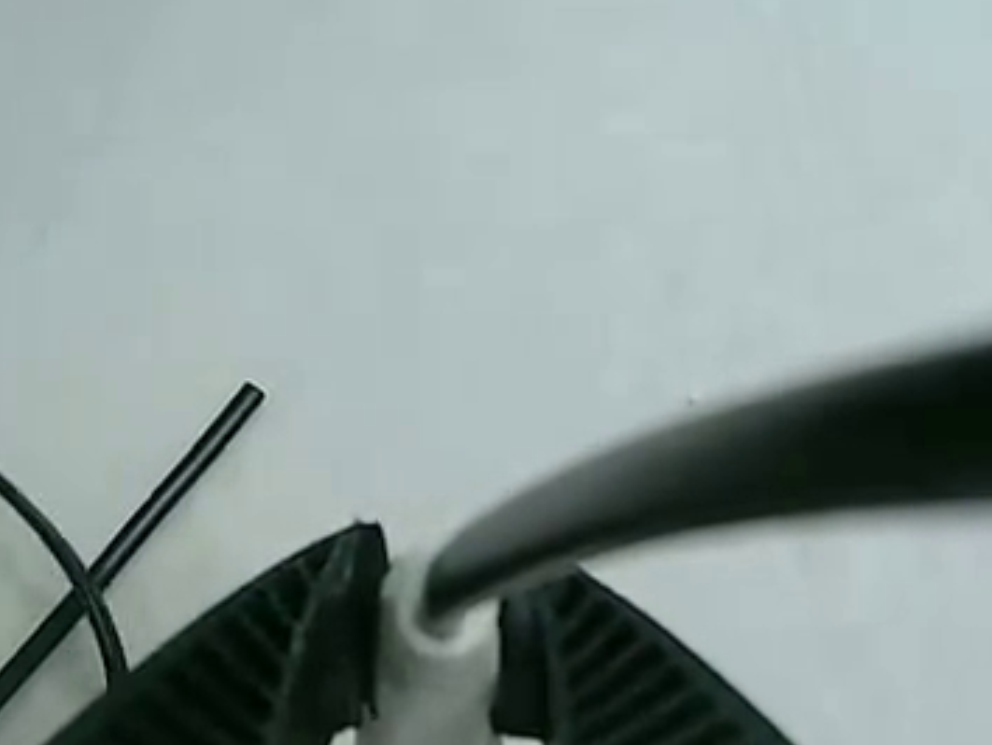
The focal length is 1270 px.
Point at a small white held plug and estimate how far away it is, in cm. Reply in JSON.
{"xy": [430, 712], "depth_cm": 12.1}
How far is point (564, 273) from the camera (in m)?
0.27
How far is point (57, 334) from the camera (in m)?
0.29
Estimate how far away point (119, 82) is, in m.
0.31
